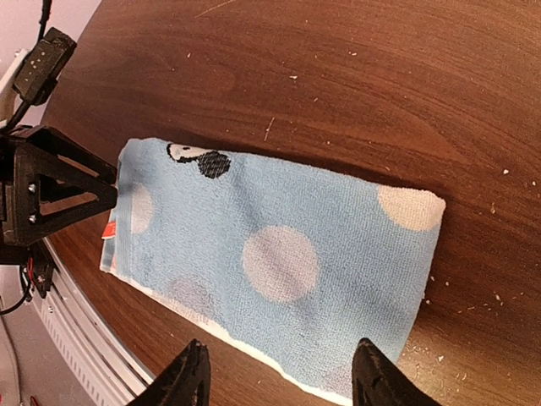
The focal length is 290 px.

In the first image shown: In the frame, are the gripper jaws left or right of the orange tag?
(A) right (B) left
(A) right
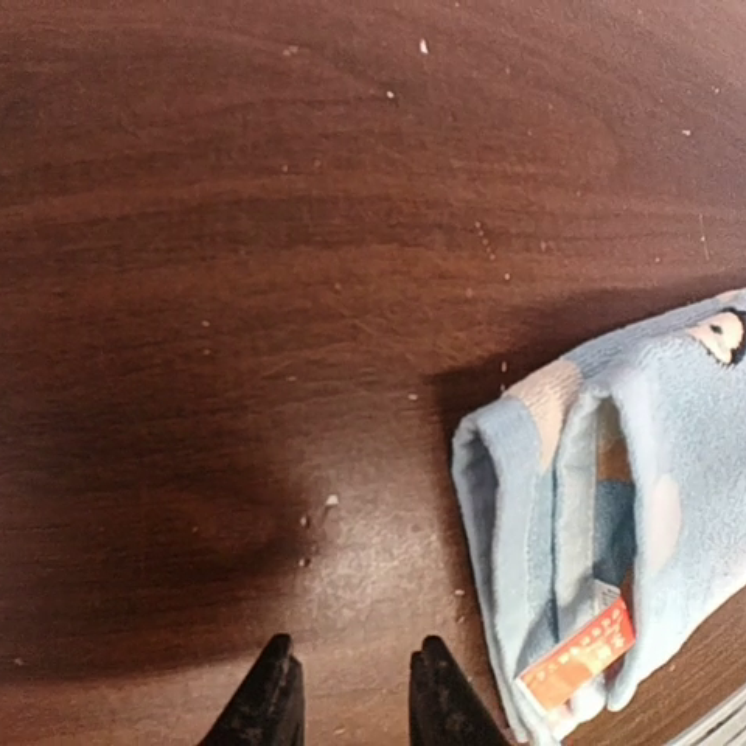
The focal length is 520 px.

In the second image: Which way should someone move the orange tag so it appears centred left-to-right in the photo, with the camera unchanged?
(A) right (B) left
(B) left
